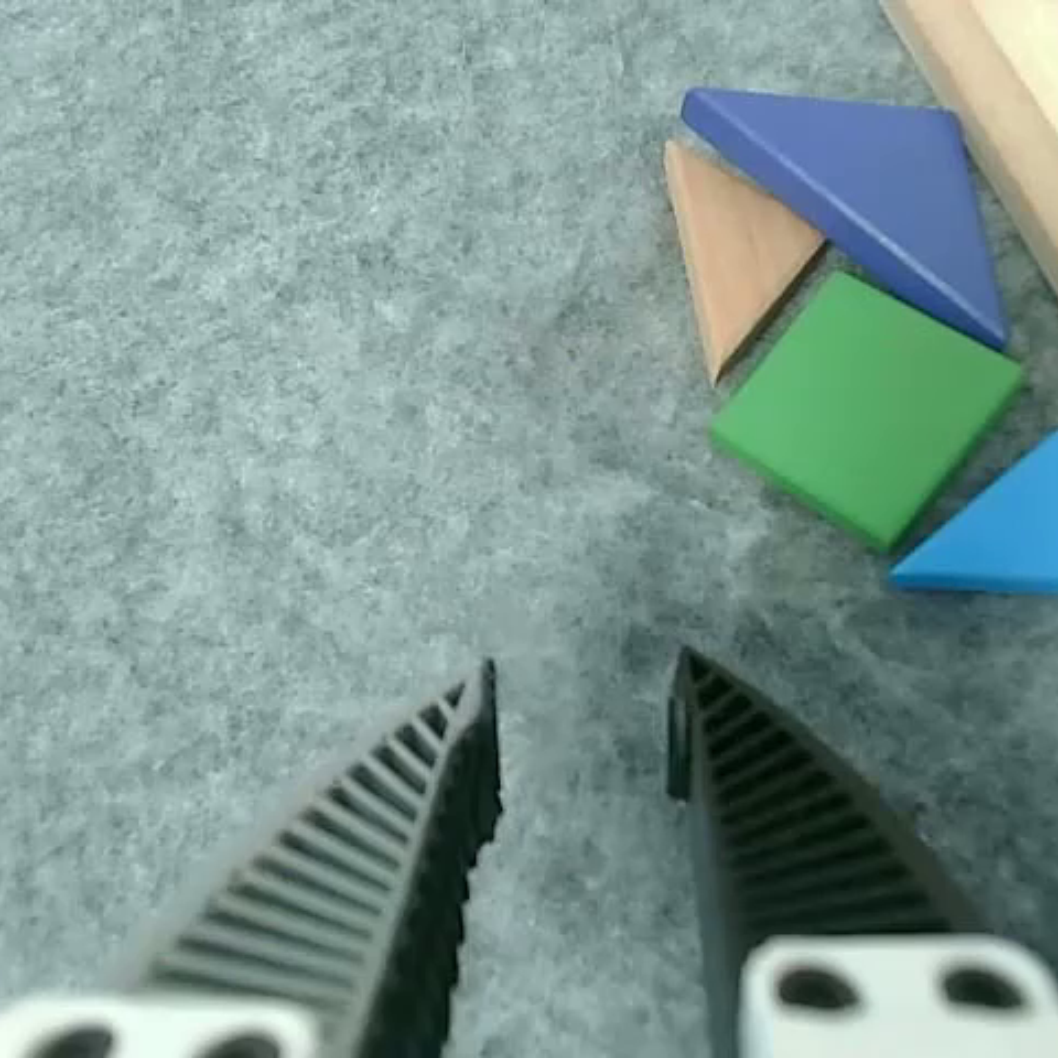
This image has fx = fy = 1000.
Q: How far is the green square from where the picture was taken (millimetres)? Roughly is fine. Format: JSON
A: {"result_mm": 149}
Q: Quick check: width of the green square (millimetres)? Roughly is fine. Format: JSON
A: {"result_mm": 33}
